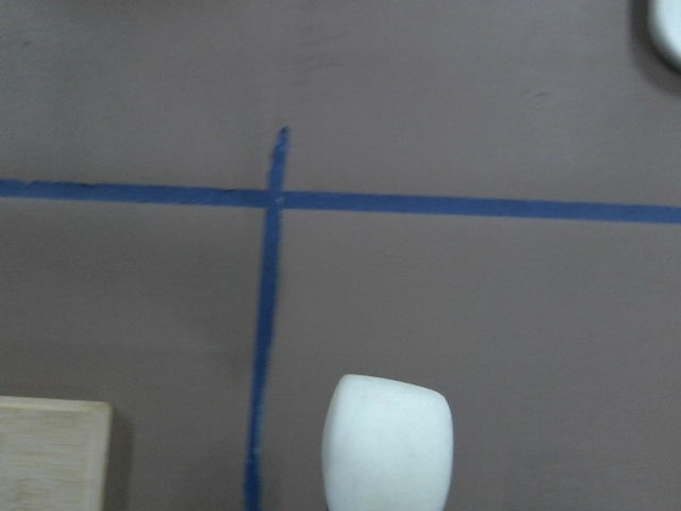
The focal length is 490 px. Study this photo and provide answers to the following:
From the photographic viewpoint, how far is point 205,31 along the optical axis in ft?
0.906

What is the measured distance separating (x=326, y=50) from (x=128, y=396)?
0.215m

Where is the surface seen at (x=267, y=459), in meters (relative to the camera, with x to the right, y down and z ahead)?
(-0.038, 0.104, 0.256)

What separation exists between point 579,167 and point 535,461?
0.528ft

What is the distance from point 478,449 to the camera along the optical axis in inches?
10.24

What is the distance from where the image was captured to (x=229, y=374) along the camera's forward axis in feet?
0.853

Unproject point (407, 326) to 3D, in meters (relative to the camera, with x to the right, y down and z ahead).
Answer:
(0.035, 0.036, 0.265)

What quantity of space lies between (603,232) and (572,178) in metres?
0.034

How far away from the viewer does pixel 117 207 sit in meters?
0.267

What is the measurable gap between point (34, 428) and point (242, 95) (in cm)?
19.9

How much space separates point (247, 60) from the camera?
275 mm

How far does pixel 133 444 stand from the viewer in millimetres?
254

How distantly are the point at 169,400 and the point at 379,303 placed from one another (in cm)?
12.1

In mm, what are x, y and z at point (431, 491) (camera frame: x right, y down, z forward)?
(27, 70, 148)

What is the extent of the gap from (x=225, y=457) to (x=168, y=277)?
0.098 m

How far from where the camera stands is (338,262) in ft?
0.874

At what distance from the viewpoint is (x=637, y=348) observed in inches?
10.53

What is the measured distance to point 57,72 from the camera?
10.73 inches
